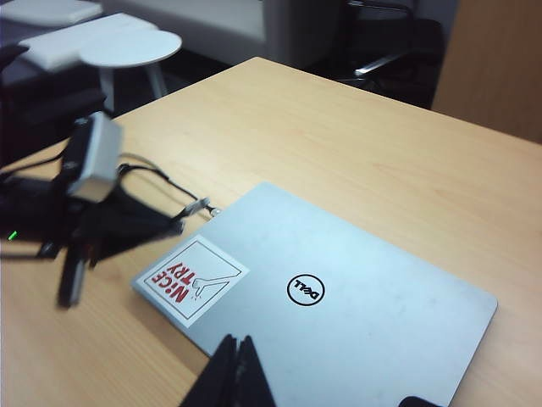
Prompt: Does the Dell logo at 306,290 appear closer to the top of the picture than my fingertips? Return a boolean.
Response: true

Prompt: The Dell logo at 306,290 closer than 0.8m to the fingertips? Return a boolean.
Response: true

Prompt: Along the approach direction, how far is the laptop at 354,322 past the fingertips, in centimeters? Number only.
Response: 20.2

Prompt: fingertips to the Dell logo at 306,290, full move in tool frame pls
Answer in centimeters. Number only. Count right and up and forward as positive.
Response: [3.6, -21.3, 23.9]

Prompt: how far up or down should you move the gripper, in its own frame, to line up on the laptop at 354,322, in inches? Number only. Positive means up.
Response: -8.6

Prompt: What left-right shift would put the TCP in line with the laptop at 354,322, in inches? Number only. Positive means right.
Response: 3.2

